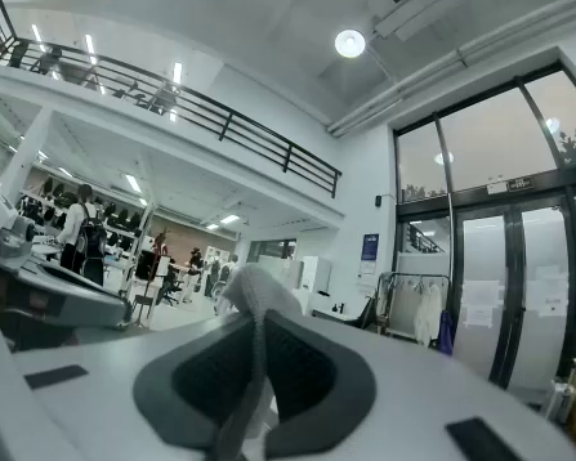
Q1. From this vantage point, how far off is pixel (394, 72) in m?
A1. 2.87 metres

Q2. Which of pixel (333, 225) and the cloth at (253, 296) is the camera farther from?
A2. pixel (333, 225)

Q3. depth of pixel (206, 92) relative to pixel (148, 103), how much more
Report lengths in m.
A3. 0.51 metres

